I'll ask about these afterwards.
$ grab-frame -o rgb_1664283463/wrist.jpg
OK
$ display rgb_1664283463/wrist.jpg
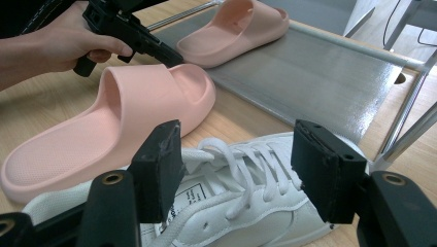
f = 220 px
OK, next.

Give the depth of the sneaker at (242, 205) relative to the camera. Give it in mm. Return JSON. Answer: {"estimate_mm": 129}
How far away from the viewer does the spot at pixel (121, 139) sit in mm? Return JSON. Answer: {"estimate_mm": 232}
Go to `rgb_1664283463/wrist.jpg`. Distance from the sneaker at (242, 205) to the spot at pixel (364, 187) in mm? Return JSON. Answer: {"estimate_mm": 73}
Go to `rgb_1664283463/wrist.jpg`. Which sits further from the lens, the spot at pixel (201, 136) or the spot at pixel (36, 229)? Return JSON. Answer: {"estimate": "spot at pixel (201, 136)"}
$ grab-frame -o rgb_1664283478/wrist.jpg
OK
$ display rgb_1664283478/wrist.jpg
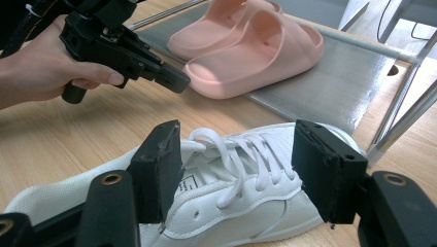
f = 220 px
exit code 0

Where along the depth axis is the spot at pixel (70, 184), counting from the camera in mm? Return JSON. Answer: {"estimate_mm": 145}
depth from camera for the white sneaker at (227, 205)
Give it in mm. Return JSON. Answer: {"estimate_mm": 127}
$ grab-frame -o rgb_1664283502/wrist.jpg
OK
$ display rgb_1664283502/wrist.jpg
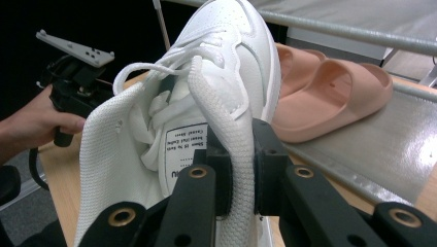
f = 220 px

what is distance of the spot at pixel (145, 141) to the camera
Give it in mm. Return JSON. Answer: {"estimate_mm": 129}
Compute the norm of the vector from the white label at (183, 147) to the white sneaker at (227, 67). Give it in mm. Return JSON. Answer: {"estimate_mm": 47}
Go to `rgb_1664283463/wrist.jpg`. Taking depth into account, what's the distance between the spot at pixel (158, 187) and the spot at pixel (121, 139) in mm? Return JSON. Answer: {"estimate_mm": 181}
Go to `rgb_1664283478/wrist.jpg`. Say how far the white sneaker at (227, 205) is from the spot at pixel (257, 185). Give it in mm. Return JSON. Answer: {"estimate_mm": 28}
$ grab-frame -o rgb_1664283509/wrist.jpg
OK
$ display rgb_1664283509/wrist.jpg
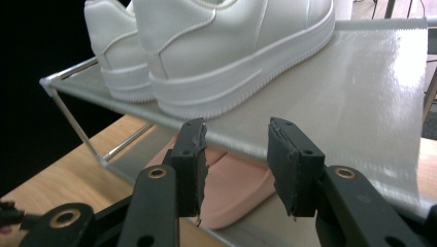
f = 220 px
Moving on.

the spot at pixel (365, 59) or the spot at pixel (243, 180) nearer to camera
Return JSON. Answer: {"estimate": "spot at pixel (365, 59)"}
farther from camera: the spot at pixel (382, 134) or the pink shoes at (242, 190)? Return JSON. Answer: {"estimate": "pink shoes at (242, 190)"}
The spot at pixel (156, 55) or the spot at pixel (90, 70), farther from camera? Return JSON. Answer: {"estimate": "spot at pixel (90, 70)"}
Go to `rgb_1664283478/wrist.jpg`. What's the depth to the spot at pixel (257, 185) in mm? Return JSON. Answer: {"estimate_mm": 145}
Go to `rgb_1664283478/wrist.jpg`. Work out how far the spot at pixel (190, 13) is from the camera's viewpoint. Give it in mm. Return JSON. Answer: {"estimate_mm": 512}
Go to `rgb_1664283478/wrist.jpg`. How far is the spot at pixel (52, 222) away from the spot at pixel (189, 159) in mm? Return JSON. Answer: {"estimate_mm": 118}
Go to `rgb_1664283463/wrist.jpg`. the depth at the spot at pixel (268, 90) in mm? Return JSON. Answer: {"estimate_mm": 345}
